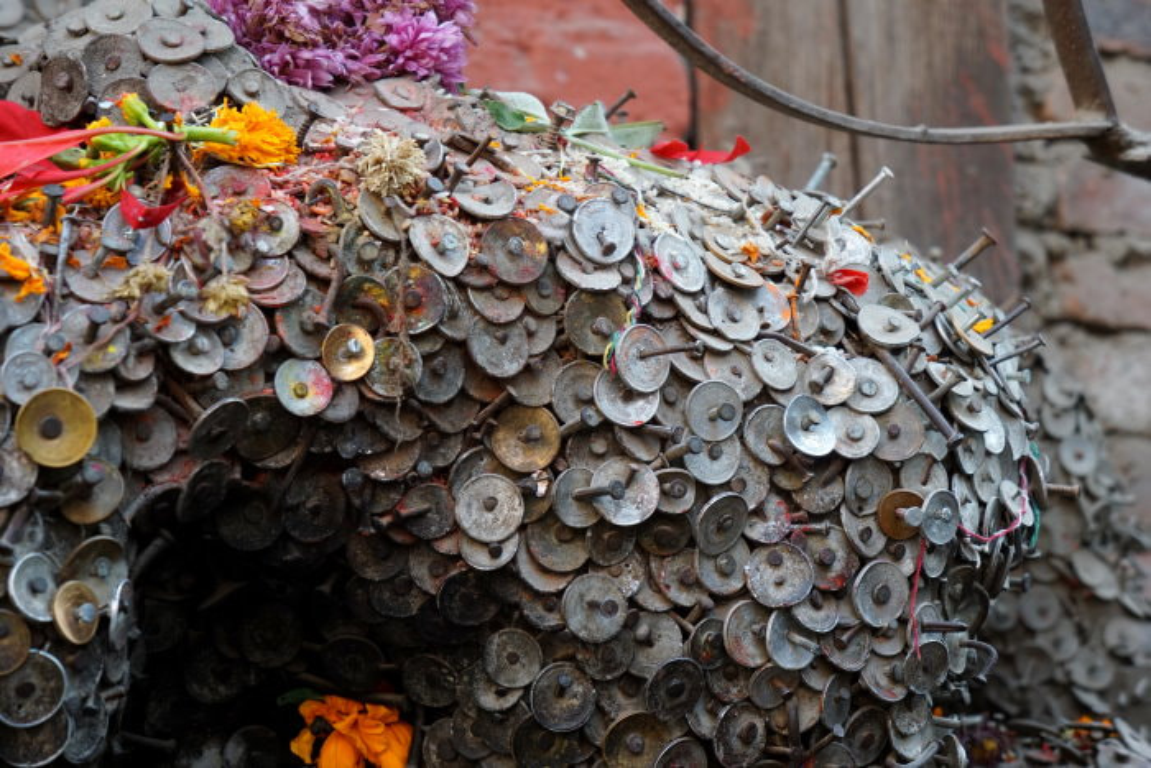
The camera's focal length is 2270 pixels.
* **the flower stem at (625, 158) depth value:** 33.2 inches
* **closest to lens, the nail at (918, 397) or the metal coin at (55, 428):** The metal coin
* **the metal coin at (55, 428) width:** 1.0 inches
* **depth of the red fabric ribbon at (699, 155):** 35.6 inches
